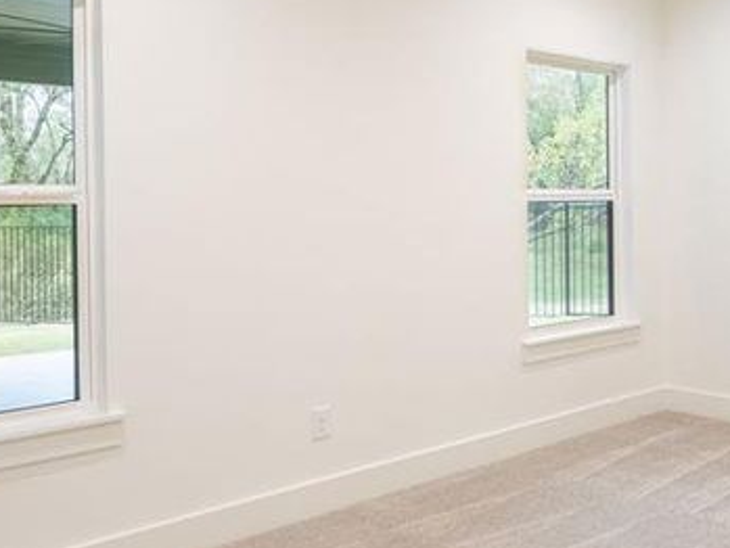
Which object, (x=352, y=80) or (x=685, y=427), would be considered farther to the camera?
(x=685, y=427)

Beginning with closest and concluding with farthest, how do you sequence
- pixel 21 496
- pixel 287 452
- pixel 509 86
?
1. pixel 21 496
2. pixel 287 452
3. pixel 509 86

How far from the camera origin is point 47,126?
3.15 metres

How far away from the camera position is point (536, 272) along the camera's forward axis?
458 centimetres

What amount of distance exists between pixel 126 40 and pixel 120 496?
1560mm

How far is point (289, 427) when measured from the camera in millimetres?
3616

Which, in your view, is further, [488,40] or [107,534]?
[488,40]

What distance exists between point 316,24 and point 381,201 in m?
0.80

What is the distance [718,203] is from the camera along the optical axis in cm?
478

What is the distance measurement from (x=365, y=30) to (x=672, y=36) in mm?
2249

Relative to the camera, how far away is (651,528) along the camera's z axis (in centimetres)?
334

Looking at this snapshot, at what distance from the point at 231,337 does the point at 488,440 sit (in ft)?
4.79

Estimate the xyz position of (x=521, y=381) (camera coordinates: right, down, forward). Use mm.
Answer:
(810, 538, 4403)

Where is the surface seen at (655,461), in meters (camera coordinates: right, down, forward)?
(1.42, 0.91, 4.16)

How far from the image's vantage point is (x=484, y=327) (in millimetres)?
4241

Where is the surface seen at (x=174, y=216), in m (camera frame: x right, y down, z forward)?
(-0.65, -0.22, 3.28)

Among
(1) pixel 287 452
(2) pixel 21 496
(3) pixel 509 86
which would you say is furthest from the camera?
(3) pixel 509 86

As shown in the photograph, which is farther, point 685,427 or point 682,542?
point 685,427

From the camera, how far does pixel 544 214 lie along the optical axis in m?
4.63

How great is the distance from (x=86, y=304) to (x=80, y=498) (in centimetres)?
64

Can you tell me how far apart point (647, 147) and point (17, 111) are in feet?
11.1

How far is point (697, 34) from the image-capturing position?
4815 millimetres

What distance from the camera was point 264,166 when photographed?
3471 mm
